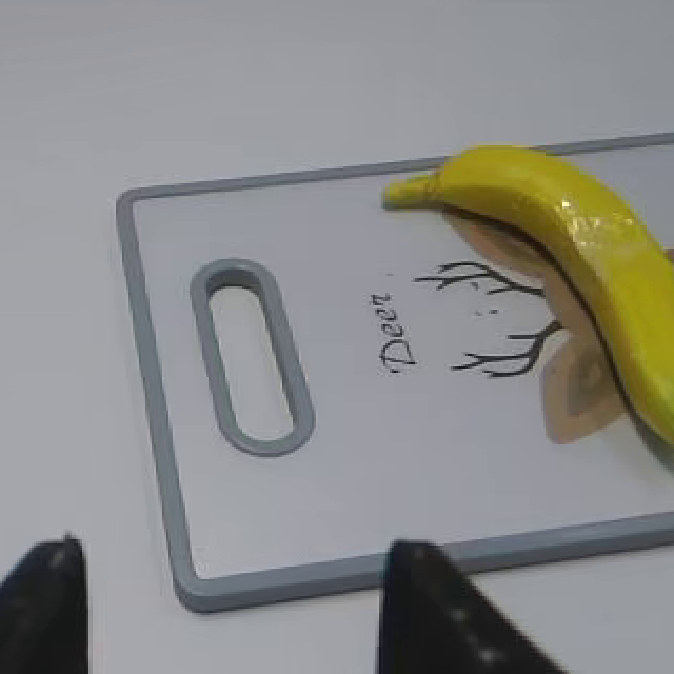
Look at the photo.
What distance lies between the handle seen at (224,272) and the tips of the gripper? About 36.2cm.
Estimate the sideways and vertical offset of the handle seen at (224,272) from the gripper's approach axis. Right: 0.1cm, then down: 6.2cm.
